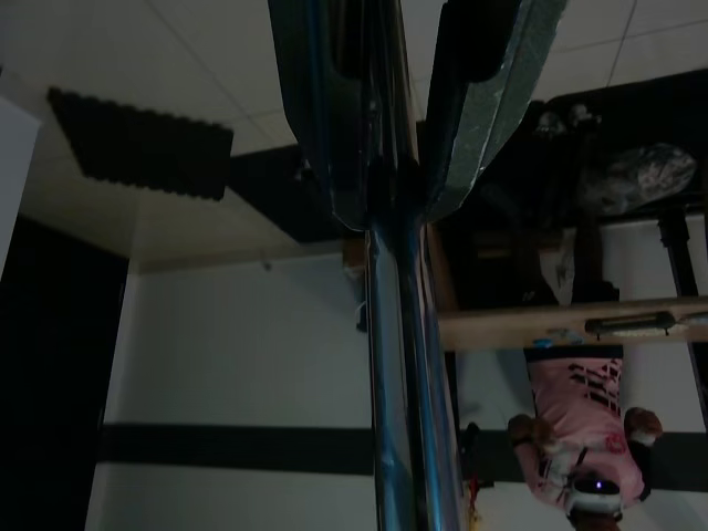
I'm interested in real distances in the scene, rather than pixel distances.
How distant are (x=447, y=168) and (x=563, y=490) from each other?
5.081 ft

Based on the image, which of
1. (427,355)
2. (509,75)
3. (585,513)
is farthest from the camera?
(585,513)

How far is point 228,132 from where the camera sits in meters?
1.303

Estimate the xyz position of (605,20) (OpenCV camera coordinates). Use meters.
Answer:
(0.550, -0.549, 0.953)

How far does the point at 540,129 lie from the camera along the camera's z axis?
1.214 metres

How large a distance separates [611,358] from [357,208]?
5.106ft

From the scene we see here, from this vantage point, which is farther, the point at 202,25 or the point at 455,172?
the point at 202,25

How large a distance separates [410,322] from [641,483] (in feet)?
5.227

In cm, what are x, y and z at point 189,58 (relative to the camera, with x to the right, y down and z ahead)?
(-38.6, -50.2, 102.8)

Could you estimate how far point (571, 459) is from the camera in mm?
1327

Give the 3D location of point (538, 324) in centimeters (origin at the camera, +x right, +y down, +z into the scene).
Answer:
(45.8, 13.2, 109.0)

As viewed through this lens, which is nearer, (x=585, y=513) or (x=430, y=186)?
(x=430, y=186)

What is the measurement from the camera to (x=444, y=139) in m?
0.079

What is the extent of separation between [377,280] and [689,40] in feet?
4.281

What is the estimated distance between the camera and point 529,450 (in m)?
1.422

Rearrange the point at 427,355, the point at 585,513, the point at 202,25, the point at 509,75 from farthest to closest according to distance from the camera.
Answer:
the point at 585,513 > the point at 202,25 > the point at 427,355 > the point at 509,75

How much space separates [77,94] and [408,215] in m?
1.346

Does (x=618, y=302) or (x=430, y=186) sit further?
(x=618, y=302)

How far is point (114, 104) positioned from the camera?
117.3cm

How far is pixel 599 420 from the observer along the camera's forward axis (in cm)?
133.2

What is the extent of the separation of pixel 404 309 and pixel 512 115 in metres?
0.040

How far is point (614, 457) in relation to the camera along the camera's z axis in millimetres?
1307

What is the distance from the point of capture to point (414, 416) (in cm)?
8.2
